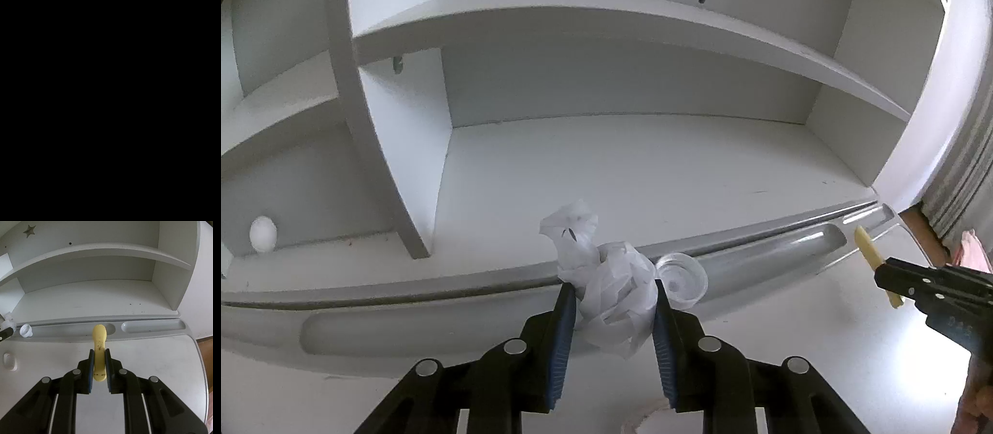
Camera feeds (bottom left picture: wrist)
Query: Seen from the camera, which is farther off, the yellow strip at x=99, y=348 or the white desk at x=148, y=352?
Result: Looks like the white desk.
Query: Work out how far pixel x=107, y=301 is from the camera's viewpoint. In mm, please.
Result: Approximately 261 mm.
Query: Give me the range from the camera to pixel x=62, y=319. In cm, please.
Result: The depth is 21.5 cm.
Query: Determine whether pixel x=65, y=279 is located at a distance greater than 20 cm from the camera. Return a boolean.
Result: True
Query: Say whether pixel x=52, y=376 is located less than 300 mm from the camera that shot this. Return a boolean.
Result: True
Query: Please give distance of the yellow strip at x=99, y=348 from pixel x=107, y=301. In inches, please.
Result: 6.8 in
